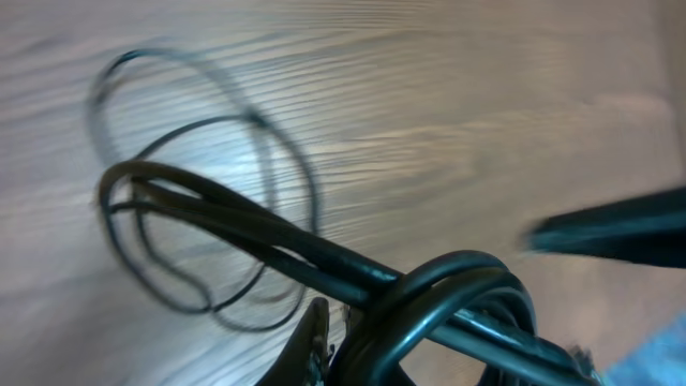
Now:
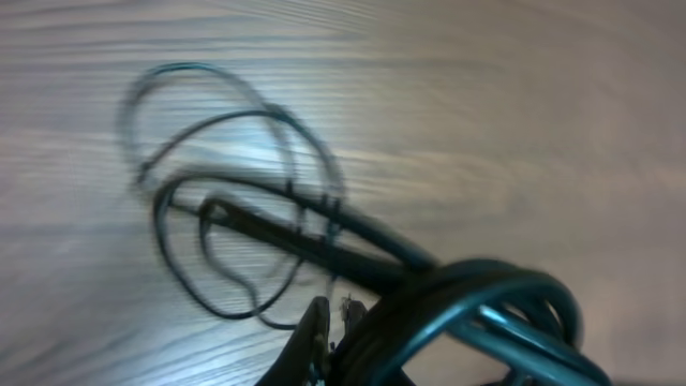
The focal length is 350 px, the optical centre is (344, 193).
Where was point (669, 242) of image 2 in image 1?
[637, 165]
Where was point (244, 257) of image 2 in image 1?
[223, 275]
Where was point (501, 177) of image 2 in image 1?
[462, 139]
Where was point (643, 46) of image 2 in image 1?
out of view
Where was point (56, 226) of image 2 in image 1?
[18, 290]
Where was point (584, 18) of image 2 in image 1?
out of view
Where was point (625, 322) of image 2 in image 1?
hidden
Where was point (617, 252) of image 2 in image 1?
[590, 186]
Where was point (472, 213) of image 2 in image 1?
[441, 181]
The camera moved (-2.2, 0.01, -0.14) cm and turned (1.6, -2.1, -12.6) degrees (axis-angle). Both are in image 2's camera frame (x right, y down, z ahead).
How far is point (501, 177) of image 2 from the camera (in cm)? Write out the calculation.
Same point in image 1: (462, 139)
Lens distortion: small
With the camera's turn undone = (462, 139) rotated by (-1.6, 2.1, 12.6) degrees = (484, 177)
Shift in x = 484 - 501 = -17 px
Pixels from centre = 484 - 344 = 140 px
Depth = (focal length * move right - pixels from centre * move ahead) / shift = (350 * (-2.2) - 140 * (-0.14)) / (-17) = (-770 - (-19.6)) / (-17) = -750.4 / (-17) = 44.1 cm
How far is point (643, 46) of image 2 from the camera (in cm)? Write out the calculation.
Same point in image 1: out of view, so can't triangulate
Depth ~ 56.2 cm
